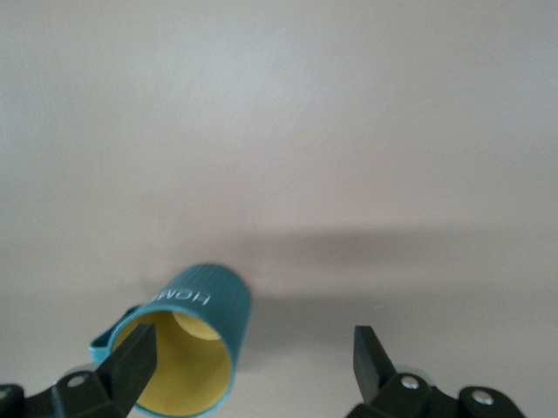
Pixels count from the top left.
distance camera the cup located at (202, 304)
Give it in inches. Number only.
9.0
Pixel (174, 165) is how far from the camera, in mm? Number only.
296
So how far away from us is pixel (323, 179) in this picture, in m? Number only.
0.289
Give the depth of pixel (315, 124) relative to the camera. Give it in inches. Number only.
11.1
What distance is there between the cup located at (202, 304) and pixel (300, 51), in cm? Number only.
21.0
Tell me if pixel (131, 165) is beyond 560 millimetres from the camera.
No.
